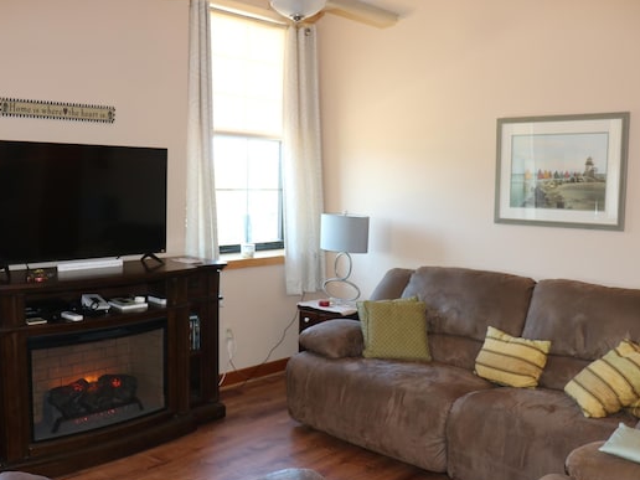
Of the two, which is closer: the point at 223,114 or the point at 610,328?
the point at 610,328

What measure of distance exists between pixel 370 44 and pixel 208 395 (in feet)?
9.28

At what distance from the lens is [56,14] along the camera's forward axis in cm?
381

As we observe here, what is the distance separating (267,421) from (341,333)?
30.4 inches

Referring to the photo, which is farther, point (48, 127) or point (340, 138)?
point (340, 138)

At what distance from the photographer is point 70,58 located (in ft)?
12.7

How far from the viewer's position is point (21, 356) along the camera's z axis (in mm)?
3308

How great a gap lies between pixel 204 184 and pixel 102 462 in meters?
1.89

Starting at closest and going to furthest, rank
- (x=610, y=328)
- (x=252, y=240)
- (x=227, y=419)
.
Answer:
(x=610, y=328) < (x=227, y=419) < (x=252, y=240)

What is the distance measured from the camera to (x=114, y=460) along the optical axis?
3.64m

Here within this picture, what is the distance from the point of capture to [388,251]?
507 cm

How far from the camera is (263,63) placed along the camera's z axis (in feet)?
16.5

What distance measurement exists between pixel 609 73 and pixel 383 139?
1.67m

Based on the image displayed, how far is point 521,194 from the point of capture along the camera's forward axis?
431 cm

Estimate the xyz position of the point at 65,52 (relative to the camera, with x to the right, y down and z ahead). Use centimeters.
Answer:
(-149, -109, 386)

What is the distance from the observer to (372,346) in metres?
4.05

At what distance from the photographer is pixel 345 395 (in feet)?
12.5

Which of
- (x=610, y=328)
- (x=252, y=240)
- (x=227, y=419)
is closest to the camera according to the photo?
(x=610, y=328)

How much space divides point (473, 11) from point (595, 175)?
54.0 inches

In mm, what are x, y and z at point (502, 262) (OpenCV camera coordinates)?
(1214, 149, 4439)

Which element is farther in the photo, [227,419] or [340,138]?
[340,138]

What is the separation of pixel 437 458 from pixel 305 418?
91 centimetres

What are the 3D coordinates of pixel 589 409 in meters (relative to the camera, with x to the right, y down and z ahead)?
(1.26, 0.79, 3.12)
